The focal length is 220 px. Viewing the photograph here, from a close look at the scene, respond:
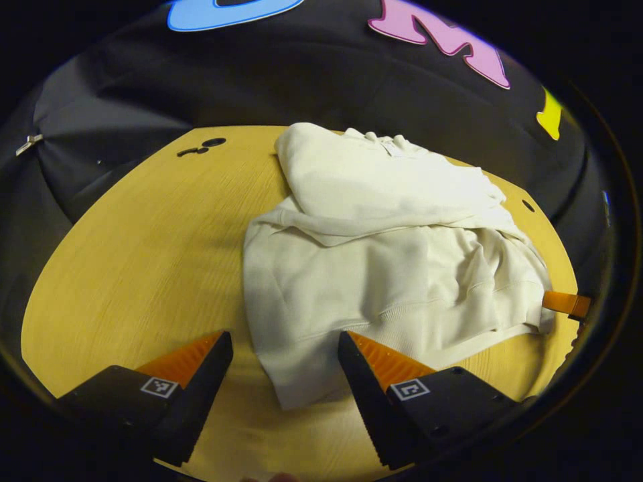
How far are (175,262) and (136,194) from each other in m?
0.208

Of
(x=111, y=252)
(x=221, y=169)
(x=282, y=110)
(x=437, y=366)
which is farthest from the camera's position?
(x=282, y=110)

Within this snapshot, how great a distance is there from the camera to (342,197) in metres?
0.250

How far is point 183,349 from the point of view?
0.092 metres

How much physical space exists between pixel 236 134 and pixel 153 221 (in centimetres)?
31.6

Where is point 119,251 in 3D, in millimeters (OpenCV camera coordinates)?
(-238, 12, 170)

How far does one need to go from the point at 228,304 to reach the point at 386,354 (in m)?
0.127

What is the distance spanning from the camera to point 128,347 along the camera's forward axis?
107 mm

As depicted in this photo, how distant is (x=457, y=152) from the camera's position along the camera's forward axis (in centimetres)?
43.8

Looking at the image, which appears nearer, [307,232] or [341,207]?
[307,232]

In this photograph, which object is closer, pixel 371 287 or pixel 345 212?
pixel 371 287

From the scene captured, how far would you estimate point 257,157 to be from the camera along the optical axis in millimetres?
329

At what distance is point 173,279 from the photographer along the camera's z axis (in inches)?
6.37

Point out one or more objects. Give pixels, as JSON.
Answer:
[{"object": "cream garment", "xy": [396, 248]}]

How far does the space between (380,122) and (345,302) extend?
1.485 feet

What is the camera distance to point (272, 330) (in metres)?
0.141

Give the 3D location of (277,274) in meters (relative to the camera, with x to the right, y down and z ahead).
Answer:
(-0.036, 0.032, 0.171)

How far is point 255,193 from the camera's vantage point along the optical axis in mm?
257
